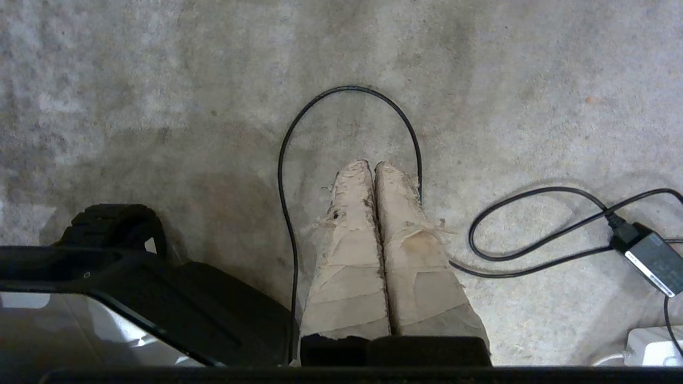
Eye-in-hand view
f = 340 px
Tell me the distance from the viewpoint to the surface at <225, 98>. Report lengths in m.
About 0.46 metres
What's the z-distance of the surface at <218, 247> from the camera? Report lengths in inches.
About 21 inches
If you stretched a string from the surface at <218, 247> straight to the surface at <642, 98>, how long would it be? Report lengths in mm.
About 614 millimetres
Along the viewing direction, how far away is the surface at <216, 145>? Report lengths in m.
About 0.48 metres
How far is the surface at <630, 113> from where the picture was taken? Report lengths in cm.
About 44 centimetres
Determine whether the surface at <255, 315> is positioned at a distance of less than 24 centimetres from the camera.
No
